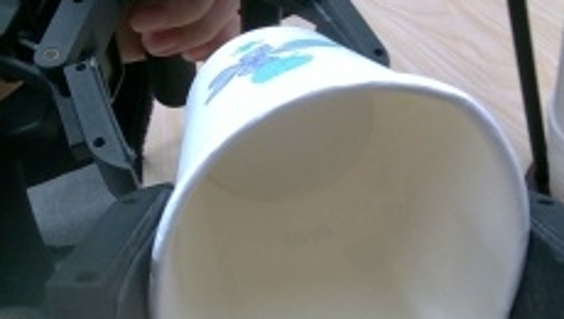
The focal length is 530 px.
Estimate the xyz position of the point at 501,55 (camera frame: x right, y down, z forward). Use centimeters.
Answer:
(13.9, -6.6, 34.0)

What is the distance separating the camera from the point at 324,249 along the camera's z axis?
5.63 inches

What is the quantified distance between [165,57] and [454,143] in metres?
0.199

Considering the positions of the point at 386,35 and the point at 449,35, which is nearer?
the point at 449,35

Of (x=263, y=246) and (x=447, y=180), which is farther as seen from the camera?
(x=263, y=246)

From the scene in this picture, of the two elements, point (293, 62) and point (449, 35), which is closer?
point (293, 62)

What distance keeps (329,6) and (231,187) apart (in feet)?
0.229

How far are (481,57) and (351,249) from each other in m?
0.250

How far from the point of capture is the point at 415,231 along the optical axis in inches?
4.87

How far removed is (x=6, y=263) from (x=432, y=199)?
1.423 ft

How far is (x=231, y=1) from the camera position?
0.791 feet

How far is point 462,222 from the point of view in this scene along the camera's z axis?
0.334 ft

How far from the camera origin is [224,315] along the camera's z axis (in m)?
0.105

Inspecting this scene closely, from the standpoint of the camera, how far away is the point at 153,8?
0.222m

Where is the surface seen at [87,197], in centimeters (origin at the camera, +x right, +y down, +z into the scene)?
(-60.0, 11.8, 164.2)

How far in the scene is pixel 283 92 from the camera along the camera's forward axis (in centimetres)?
7.3

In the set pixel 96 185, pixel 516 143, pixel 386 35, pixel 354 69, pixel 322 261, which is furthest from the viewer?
pixel 96 185

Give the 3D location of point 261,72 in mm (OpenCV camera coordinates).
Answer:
(-3, -14, 88)

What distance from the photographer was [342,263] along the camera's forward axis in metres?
0.137

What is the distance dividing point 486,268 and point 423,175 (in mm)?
31

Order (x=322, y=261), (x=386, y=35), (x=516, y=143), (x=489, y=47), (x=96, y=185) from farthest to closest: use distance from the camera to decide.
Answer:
(x=96, y=185)
(x=386, y=35)
(x=489, y=47)
(x=516, y=143)
(x=322, y=261)

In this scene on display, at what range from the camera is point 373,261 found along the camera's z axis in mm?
133

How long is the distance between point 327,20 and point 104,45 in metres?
0.076
